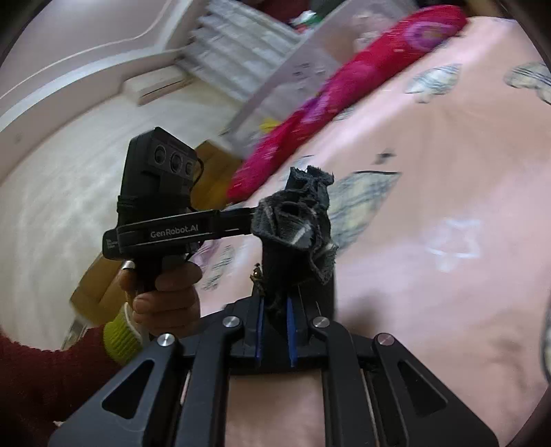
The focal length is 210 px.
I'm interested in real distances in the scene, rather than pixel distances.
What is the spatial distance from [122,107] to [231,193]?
1.568 m

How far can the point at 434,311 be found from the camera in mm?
132

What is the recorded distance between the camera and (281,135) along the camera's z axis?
3.032ft

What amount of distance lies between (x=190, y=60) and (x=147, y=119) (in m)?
1.042

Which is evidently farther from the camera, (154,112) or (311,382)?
(154,112)

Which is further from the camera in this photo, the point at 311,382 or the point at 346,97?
the point at 346,97

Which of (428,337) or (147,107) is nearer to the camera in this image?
(428,337)

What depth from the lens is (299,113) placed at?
83.4 centimetres

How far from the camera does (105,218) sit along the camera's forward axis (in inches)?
40.17

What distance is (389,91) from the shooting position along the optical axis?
478mm

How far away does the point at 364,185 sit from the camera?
33.9cm

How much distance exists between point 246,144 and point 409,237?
1.793 metres

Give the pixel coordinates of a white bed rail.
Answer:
[275, 68]

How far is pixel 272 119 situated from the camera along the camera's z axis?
1.559 m

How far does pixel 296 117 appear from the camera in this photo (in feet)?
2.783

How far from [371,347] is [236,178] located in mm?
1169

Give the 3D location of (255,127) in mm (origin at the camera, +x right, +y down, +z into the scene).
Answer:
(-159, -864, 1646)

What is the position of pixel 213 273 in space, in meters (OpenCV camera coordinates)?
(-0.226, 0.164, 0.763)
